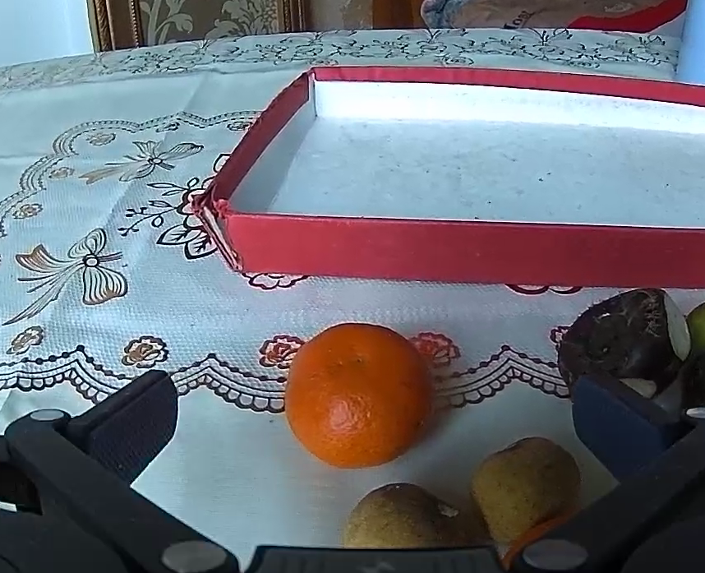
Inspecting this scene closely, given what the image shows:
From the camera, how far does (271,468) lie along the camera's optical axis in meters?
0.180

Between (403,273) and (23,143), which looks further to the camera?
(23,143)

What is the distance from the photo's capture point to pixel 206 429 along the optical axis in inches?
7.62

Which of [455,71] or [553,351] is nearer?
[553,351]

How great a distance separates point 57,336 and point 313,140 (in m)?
0.207

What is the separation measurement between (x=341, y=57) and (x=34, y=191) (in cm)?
31.6

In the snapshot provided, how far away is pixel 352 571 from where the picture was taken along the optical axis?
2.38 inches

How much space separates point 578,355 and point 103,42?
34.67 inches

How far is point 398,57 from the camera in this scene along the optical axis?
0.538 meters

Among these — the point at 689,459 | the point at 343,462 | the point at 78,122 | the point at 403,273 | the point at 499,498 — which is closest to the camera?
the point at 689,459

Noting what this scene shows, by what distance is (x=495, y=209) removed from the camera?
0.984 feet

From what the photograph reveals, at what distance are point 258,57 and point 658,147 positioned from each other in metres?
0.380

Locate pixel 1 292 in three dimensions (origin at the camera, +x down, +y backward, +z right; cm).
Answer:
(0.6, -25.6, -16.5)

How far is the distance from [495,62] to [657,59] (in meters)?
0.190

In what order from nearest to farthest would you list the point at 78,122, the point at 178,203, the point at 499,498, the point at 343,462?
the point at 499,498 → the point at 343,462 → the point at 178,203 → the point at 78,122

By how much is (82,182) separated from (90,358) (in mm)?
170

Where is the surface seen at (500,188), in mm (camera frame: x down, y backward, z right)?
(-51, -318, 79)

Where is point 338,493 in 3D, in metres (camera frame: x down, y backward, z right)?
(0.060, -0.172, -0.004)

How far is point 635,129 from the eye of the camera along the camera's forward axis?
1.226 ft

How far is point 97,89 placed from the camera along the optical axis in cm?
50.1

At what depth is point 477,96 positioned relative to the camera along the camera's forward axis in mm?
386

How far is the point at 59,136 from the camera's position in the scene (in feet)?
1.351
